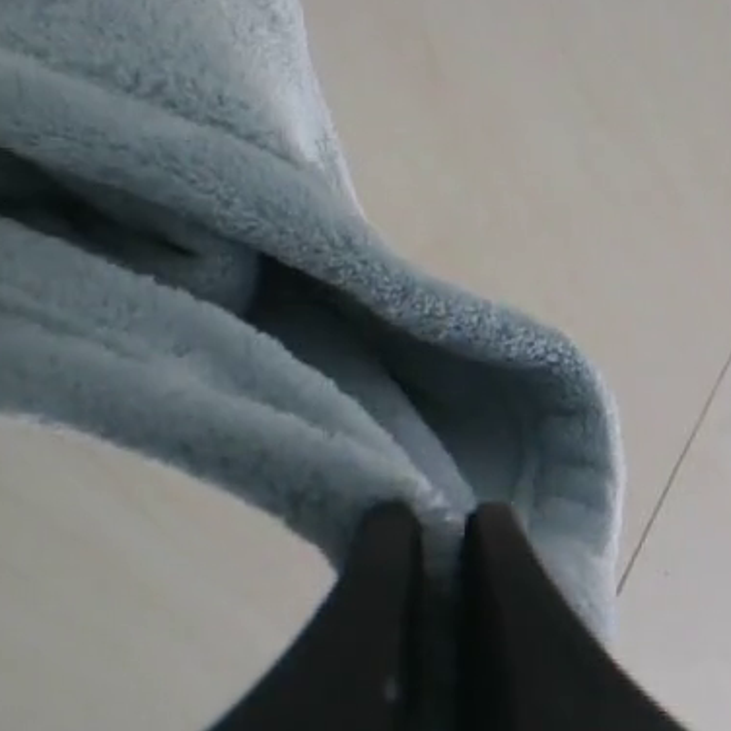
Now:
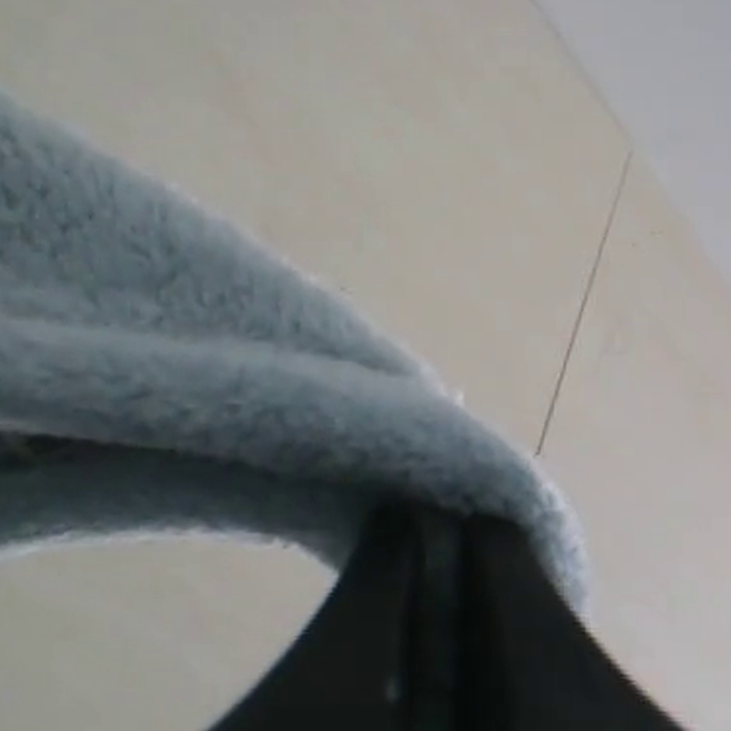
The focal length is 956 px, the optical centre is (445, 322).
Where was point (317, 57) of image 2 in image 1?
[545, 57]
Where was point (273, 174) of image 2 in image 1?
[481, 179]
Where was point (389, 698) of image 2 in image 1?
on the gripper
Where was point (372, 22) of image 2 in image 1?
[604, 23]
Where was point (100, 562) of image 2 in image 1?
[257, 565]
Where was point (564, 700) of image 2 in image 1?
on the gripper
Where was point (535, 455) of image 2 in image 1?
[675, 500]
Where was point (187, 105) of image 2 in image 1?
[413, 98]
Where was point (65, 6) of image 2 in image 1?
out of view
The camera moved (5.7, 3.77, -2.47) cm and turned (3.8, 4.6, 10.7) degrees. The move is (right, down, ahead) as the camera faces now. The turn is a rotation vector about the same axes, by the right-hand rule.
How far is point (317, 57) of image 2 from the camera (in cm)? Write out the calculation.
Same point in image 1: (545, 57)
Lens distortion: small
Without the rotation = (545, 57) rotated by (-3.8, -4.6, -10.7) degrees = (423, 118)
Parallax in x = 423 - 317 = 106 px
Pixels from centre = 423 - 445 = -22 px
Depth = (focal length * move right - pixels from centre * move ahead) / parallax = (956 * 5.7 - (-22) * (-2.47)) / 106 = (5449.2 - 54.34) / 106 = 5394.86 / 106 = 50.9 cm
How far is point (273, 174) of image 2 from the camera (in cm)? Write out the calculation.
Same point in image 1: (481, 179)
Lens distortion: small
Without the rotation = (481, 179) rotated by (-3.8, -4.6, -10.7) degrees = (384, 246)
Parallax in x = 384 - 273 = 111 px
Pixels from centre = 384 - 445 = -61 px
Depth = (focal length * move right - pixels from centre * move ahead) / parallax = (956 * 5.7 - (-61) * (-2.47)) / 111 = (5449.2 - 150.67) / 111 = 5298.53 / 111 = 47.7 cm
